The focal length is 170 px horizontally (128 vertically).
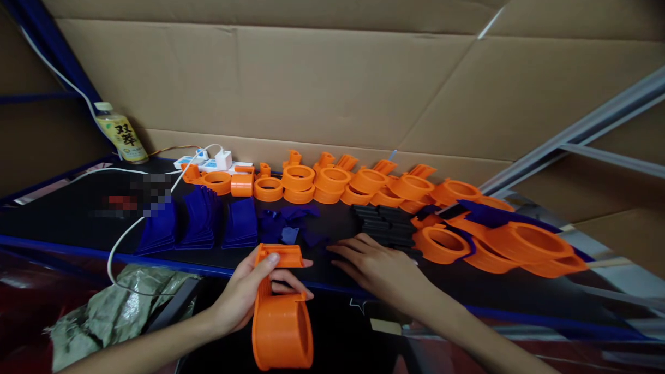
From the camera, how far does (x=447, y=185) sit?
534 mm

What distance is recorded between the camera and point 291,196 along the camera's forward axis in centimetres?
43.4

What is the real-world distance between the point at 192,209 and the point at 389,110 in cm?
51.5

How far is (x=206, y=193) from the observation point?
278 mm

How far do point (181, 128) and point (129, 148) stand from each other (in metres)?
0.17

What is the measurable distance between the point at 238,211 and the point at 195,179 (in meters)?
0.20

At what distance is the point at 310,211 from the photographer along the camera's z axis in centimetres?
39.9

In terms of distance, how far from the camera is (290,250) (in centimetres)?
24.4

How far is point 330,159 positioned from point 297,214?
0.22 meters

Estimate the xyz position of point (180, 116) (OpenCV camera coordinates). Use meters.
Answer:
(-0.368, -0.236, 0.343)

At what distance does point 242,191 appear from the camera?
35.4cm

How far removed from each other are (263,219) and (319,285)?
0.686 ft

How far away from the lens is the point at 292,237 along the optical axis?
0.32 metres

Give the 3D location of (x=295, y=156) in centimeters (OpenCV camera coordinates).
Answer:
(-9.4, -10.5, 45.1)

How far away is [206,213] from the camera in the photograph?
0.833 ft

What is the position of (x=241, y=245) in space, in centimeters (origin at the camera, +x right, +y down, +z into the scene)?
(-15.2, 13.6, 27.1)

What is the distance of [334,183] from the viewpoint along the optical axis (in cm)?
44.1
